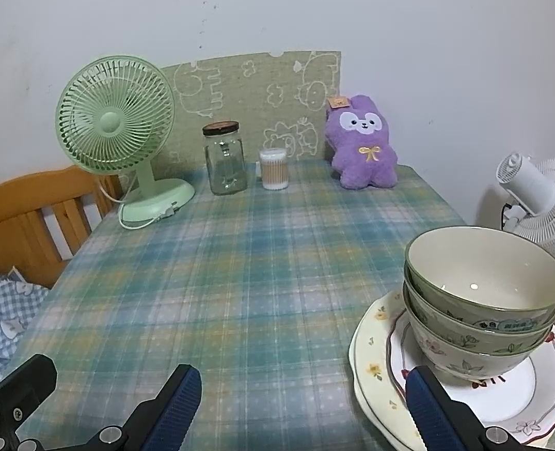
Between the green checked cloth at (x=252, y=304) and pixel (x=150, y=156), the one that comes first in depth is the green checked cloth at (x=252, y=304).
Between pixel (x=197, y=230) and pixel (x=219, y=189), the more distant from the lens is pixel (x=219, y=189).
In terms of distance to the camera, between pixel (x=81, y=320) and pixel (x=175, y=156) the larger belongs to pixel (x=175, y=156).
Of pixel (x=94, y=263) and pixel (x=222, y=179), the one sitting further away is pixel (x=222, y=179).
The segment joining the green checked cloth at (x=252, y=304) and pixel (x=94, y=263) has a length of 305 mm.
